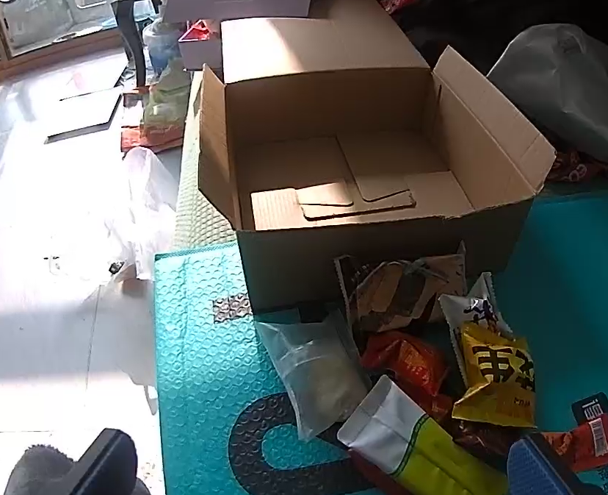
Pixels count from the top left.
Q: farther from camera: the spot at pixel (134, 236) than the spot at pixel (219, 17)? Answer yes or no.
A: yes
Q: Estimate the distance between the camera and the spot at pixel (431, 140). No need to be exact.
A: 50 cm
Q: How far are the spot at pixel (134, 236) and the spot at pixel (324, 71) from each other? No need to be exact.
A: 43 cm
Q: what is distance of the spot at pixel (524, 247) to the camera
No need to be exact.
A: 40 cm
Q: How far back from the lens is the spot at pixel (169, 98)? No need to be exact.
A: 124 cm
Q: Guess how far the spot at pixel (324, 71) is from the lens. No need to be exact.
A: 46 cm
